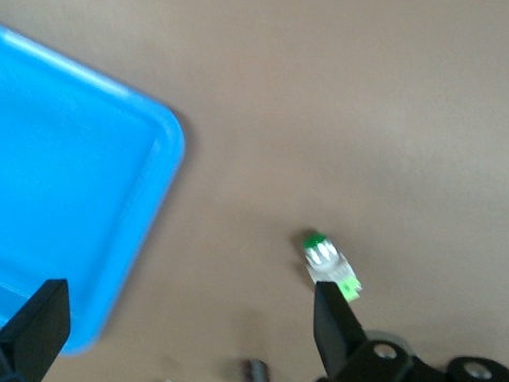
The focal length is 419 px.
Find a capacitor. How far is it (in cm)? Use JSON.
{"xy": [255, 379], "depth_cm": 40.0}
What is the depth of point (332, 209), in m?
0.406
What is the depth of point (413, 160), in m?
0.398
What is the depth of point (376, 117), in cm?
39.2
